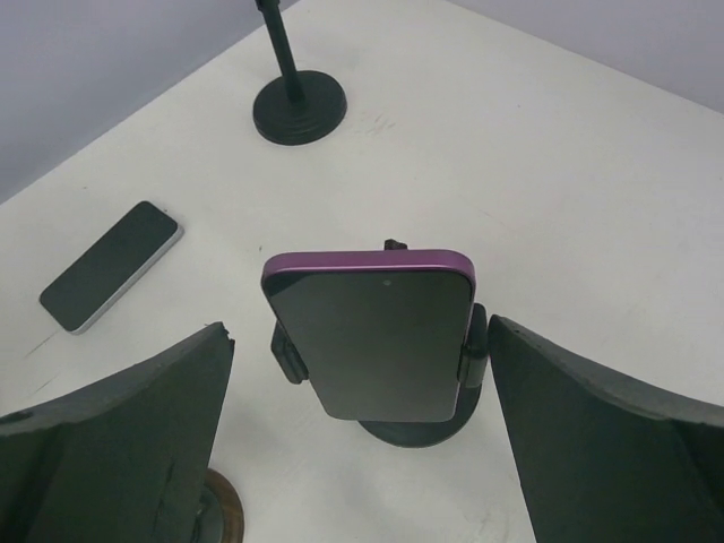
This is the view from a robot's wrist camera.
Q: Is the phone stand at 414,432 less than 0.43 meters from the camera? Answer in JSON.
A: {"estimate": true}
